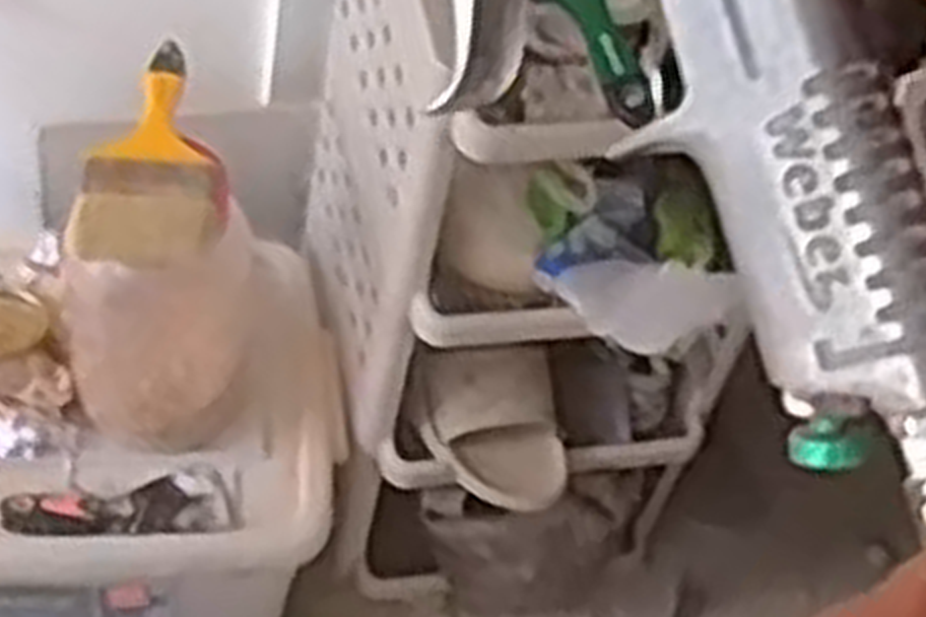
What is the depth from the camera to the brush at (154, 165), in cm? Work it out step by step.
Edge pixels: (173, 40), (104, 262)
True size across the view ~ 17.3 cm
Size in the image = sqrt((173 - 104)**2 + (262 - 40)**2) = 232 px
Focal length ~ 1590 px
Distance = focal length * true size / size in the image = 1590 * 17.3 / 232 = 118.6 cm
